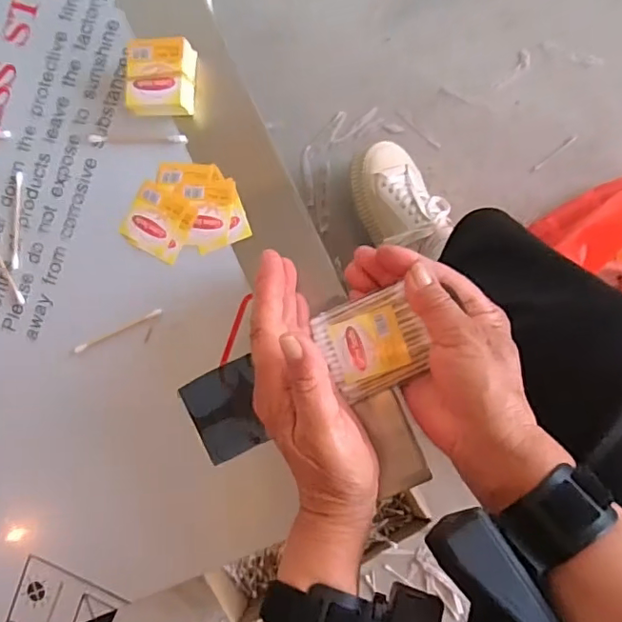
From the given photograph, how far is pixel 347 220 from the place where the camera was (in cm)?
82.9

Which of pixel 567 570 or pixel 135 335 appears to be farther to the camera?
pixel 135 335

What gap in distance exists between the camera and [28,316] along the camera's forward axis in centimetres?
38.2

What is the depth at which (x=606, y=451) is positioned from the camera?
0.308 m

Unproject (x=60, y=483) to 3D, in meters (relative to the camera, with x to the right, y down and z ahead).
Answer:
(-0.184, 0.127, 0.376)

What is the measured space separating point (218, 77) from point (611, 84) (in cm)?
65.2

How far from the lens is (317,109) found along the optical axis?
0.848 meters

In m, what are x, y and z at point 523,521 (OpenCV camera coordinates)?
(0.109, 0.109, 0.278)

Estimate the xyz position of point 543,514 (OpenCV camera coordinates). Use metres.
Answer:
(0.117, 0.103, 0.273)

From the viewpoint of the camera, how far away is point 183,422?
0.363m

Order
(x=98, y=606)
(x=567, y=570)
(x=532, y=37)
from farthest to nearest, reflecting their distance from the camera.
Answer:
1. (x=532, y=37)
2. (x=98, y=606)
3. (x=567, y=570)

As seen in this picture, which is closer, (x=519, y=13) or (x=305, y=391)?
(x=305, y=391)

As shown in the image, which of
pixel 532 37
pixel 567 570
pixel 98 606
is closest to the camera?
pixel 567 570

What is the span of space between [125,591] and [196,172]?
300 mm

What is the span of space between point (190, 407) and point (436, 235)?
1.433ft

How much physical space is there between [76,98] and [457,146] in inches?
22.76

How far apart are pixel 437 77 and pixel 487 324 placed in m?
0.619

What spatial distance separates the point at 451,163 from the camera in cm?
81.4

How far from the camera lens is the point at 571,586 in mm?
266

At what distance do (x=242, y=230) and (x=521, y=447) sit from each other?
219 millimetres

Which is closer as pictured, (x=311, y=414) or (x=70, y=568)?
(x=311, y=414)

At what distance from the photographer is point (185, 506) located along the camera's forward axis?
358 millimetres

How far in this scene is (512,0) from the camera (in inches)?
32.31
